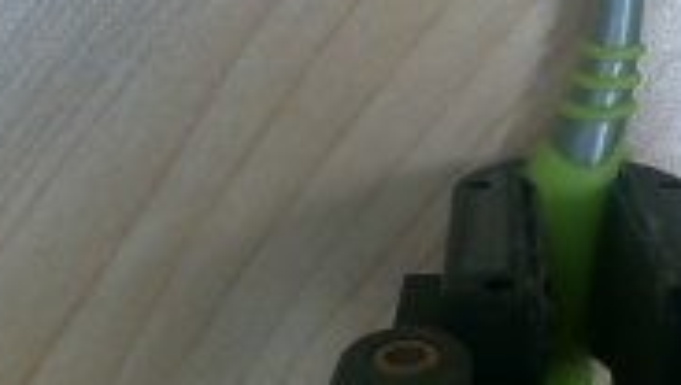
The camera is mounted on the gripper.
Find the real distance, not the image one, between the spot at (x=112, y=198) and the table located at (x=83, y=42).
around 2.0 cm

I'd like to know the distance between the spot at (x=494, y=353) and the spot at (x=420, y=157).
around 3.7 cm

